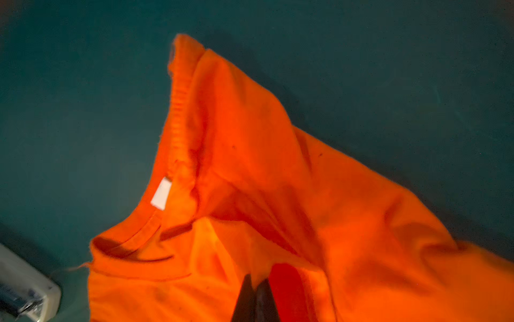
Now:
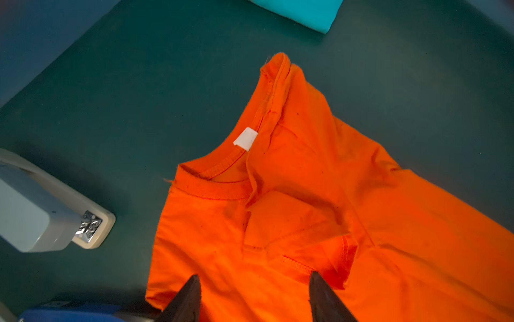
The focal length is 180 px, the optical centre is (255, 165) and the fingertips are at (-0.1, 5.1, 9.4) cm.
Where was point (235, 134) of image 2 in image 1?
[152, 190]
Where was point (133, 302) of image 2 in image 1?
out of view
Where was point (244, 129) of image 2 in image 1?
[160, 182]
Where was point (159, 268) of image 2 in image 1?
out of view
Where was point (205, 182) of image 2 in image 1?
[124, 261]
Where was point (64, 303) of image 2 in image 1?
out of view
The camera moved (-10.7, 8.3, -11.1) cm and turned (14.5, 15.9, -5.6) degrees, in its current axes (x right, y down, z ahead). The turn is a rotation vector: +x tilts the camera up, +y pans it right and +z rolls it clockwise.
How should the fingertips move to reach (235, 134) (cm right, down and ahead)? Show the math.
Match in image 1: (152, 190)
Lens distortion: small
Without the rotation = (152, 190) rotated by (-14.5, -15.9, 5.6) degrees = (53, 236)
Shift in x = 53 - 235 = -182 px
Pixels from centre = 53 - 255 = -202 px
Depth = (focal length × move right - pixels from centre × move ahead) / shift = (180 × (-10.7) - (-202) × (-11.1)) / (-182) = (-1926 - 2242.2) / (-182) = -4168.2 / (-182) = 22.9 cm
Right of the camera ≈ -2.5 cm
Down from the camera ≈ -3.6 cm
From the fingertips = (right, down, depth) - fingertips = (-2.5, -3.6, 22.9) - (-0.1, 5.1, 9.4) = (-2.4, -8.7, 13.5) cm
If I closed now, would that point be between the fingertips? no
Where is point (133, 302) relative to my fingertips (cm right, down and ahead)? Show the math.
Match in image 1: out of view, so can't triangulate
Estimated depth ≈ 19.4 cm
Right of the camera ≈ -13.2 cm
Down from the camera ≈ 13.9 cm
From the fingertips = (right, down, depth) - fingertips = (-13.2, 13.9, 19.4) - (-0.1, 5.1, 9.4) = (-13.1, 8.8, 10.0) cm
If I closed now, would that point be between the fingertips? no
